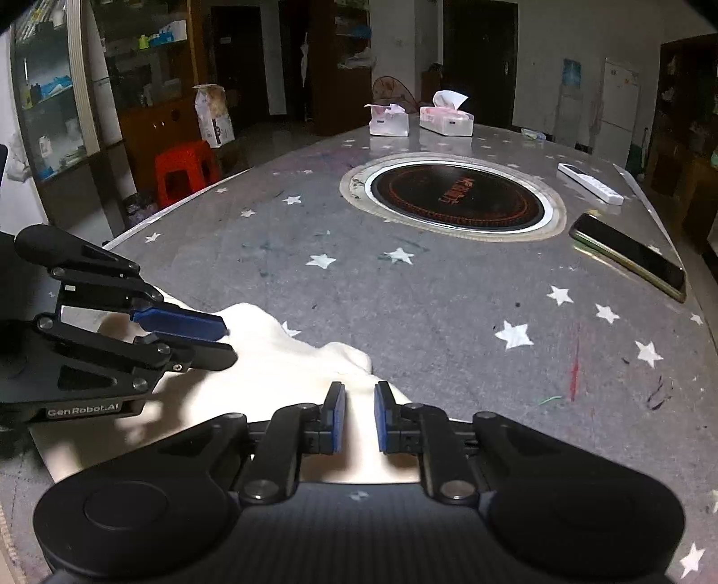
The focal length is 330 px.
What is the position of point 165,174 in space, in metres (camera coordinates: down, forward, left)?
(-0.805, 1.616, 1.147)

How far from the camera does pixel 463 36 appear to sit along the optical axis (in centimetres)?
321.9

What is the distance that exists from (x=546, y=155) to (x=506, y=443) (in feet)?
2.51

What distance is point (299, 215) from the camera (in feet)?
1.17

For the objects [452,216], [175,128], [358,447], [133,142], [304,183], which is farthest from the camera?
[175,128]

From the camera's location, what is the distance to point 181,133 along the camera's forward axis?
69.22 inches

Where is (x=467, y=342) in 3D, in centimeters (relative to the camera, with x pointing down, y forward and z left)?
(2.1, 21.0, -7.1)

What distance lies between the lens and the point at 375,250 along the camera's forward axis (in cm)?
29.5

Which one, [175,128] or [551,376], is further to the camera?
[175,128]

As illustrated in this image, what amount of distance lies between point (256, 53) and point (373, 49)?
1.72 m

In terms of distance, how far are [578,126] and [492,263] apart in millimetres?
4648

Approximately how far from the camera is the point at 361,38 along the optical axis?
10.015ft

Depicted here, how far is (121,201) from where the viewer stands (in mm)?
1409

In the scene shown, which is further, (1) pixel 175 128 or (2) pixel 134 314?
(1) pixel 175 128

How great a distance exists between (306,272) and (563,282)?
22.6cm

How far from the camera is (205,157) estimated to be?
1.71 metres

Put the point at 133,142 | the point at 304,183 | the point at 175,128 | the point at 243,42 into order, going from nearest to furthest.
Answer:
the point at 304,183
the point at 133,142
the point at 175,128
the point at 243,42

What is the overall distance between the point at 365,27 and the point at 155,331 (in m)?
4.50

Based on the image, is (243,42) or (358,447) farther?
(243,42)

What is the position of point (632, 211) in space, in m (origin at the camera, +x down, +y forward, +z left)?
(-0.167, 0.402, -0.461)

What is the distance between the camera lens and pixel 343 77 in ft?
10.41

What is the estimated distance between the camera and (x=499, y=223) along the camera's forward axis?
34.5cm

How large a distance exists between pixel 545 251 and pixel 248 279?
283 mm
